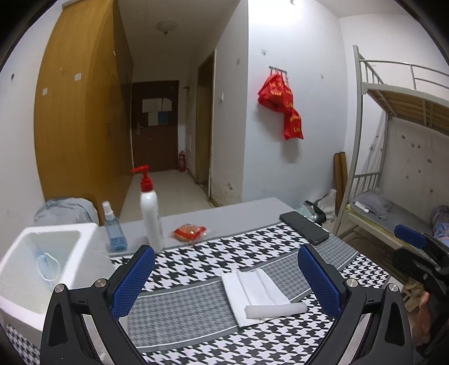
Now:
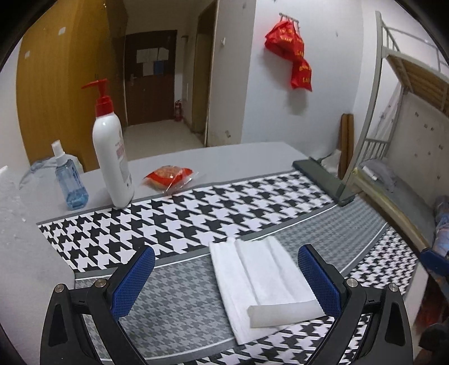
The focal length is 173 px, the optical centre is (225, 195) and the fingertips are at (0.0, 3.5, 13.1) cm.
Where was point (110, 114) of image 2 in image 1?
[150, 190]
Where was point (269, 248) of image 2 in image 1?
[258, 275]
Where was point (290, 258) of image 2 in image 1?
[272, 281]
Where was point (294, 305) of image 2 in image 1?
[274, 306]
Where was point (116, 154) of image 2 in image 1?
[157, 218]
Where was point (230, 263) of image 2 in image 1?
[234, 285]
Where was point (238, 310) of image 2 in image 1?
[239, 309]
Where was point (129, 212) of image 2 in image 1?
[164, 256]
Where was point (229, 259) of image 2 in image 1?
[233, 282]
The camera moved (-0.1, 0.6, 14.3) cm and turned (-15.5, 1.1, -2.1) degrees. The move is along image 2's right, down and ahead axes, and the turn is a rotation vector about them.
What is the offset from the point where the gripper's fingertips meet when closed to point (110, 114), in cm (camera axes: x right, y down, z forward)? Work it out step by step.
Same point in image 1: (150, 190)
Lens distortion: too large to triangulate
Estimated depth ≈ 18.0 cm
Right of the camera ≈ -15.9 cm
Down from the camera ≈ -11.2 cm
Offset = (right, down, depth) - fingertips = (-15.9, -11.2, 18.0) - (0.0, 3.5, 13.1) = (-15.9, -14.7, 4.9) cm
Would closing now pinch that exact spot? no
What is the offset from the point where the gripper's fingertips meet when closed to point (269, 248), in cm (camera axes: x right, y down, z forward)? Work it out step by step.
Same point in image 1: (258, 275)
Lens distortion: too large to triangulate
Estimated depth ≈ 20.8 cm
Right of the camera ≈ 5.5 cm
Down from the camera ≈ 6.8 cm
Offset = (right, down, depth) - fingertips = (5.5, 6.8, 20.8) - (0.0, 3.5, 13.1) = (5.5, 3.3, 7.7) cm
Would closing now pinch that exact spot? no
